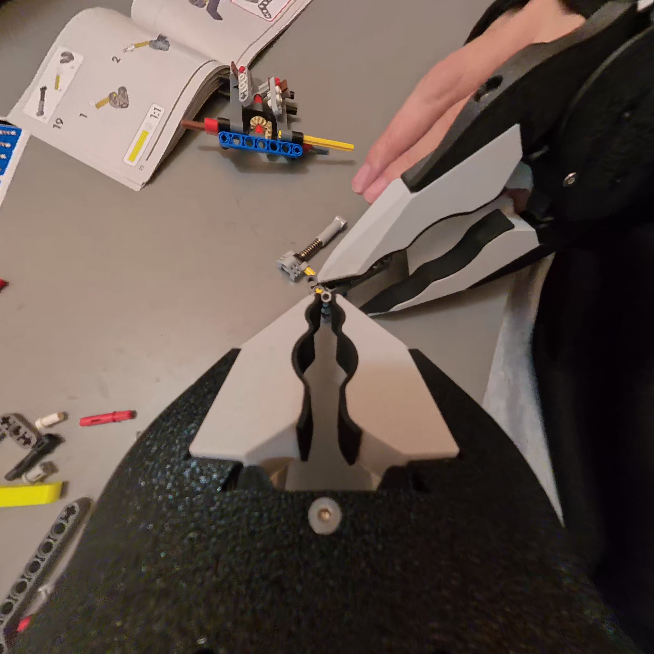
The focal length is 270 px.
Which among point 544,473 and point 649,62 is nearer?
point 649,62

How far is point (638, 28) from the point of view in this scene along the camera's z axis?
86mm

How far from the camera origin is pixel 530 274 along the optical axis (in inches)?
10.32

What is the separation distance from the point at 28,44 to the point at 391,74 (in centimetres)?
28.9

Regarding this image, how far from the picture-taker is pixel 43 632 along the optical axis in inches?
1.59

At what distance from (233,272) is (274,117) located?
0.411 ft

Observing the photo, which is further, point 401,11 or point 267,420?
point 401,11

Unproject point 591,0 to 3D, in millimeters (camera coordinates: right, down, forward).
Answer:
(90, -111, 93)

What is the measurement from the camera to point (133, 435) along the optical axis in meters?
0.15

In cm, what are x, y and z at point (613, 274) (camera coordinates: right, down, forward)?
(21.1, -3.9, 20.2)

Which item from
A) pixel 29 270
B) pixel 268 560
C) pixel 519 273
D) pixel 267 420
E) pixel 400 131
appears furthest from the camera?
pixel 519 273

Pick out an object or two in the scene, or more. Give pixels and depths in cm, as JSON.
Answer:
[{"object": "worktop", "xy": [141, 283], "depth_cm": 17.2}, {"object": "spring shock absorber", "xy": [311, 247], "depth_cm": 18.6}]

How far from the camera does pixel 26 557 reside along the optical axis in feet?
0.43

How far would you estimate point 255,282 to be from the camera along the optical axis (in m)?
0.18

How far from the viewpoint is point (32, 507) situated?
0.445 ft

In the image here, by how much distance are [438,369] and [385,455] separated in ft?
0.12

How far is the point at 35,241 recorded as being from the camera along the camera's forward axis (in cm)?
17.0

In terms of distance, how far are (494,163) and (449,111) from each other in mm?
36
